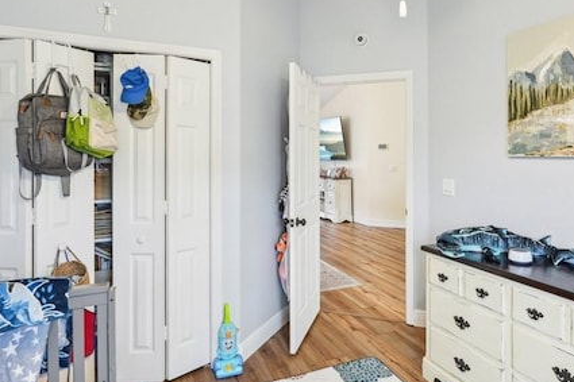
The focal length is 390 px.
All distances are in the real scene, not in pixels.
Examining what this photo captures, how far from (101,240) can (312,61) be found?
201 centimetres

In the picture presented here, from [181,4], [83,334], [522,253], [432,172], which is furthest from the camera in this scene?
[432,172]

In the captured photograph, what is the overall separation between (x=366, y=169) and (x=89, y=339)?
5.76 meters

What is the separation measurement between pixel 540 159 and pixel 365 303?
205cm

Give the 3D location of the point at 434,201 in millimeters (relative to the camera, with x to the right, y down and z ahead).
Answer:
(1135, 81, 2912)

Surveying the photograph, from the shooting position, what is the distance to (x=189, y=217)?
2506mm

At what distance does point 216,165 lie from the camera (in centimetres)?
255

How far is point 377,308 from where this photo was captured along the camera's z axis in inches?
137

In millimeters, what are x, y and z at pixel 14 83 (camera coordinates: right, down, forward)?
(-1348, -551, 2120)

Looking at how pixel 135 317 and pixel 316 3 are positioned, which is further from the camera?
pixel 316 3

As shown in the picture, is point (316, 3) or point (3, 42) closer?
point (3, 42)

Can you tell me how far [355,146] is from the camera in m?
7.56

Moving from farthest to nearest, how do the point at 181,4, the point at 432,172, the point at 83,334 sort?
the point at 432,172 → the point at 181,4 → the point at 83,334

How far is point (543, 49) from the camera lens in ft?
6.63

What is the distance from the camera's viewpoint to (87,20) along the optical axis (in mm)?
2230

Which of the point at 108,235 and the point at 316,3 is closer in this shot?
the point at 108,235

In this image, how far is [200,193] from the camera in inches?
99.5

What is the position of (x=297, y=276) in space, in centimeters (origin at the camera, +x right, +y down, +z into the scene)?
(9, 57, 276)

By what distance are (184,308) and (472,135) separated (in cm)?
217

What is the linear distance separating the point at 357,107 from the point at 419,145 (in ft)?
15.3

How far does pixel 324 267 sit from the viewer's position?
15.6ft

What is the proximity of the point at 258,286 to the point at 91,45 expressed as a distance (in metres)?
1.85

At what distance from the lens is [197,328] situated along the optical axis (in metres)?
2.61
